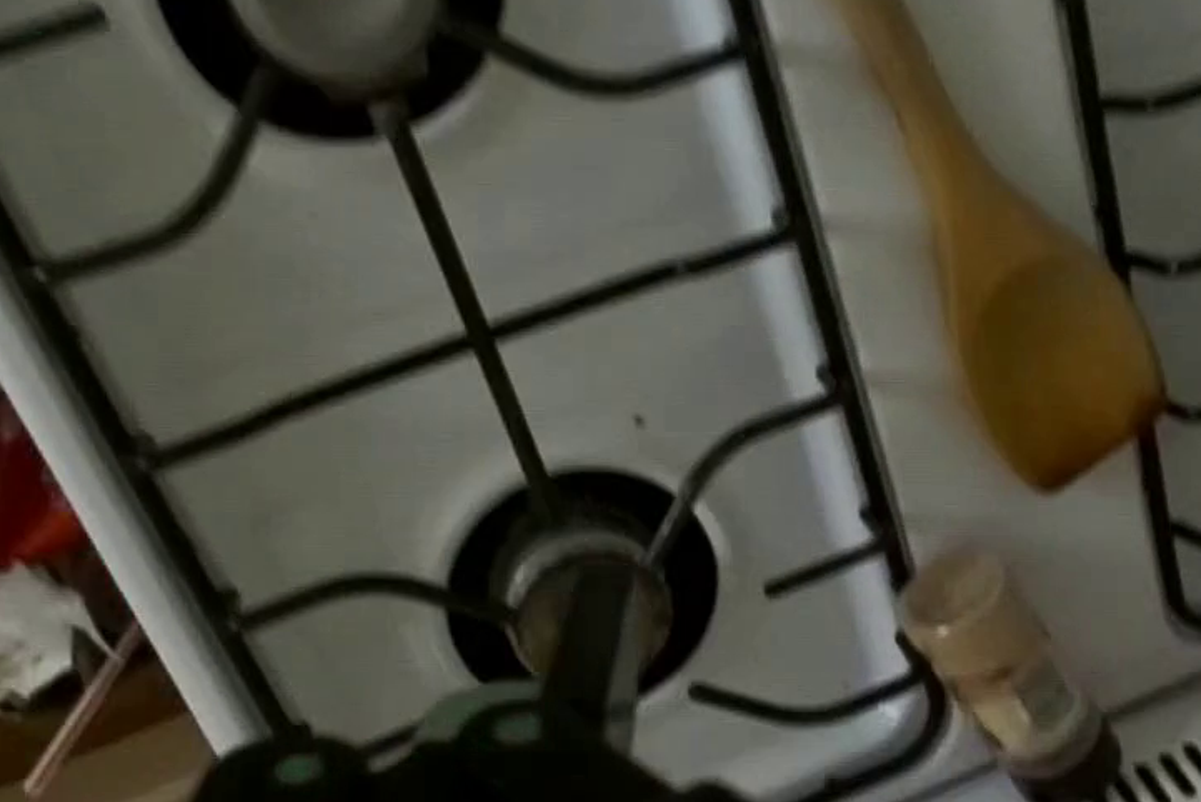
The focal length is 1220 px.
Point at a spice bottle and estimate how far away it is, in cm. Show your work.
Pixel: (973, 624)
Endpoints: (931, 564), (1087, 798)
Size in pixels = sqrt((1087 - 931)**2 + (798 - 564)**2) = 281 px
True size ~ 10.7 cm
Depth = focal length * true size / size in pixels = 1220 * 10.7 / 281 = 46.5 cm
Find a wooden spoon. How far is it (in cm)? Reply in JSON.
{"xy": [1055, 352], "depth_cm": 43.2}
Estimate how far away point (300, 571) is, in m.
0.42
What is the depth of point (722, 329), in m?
0.43
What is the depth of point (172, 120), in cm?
36.8
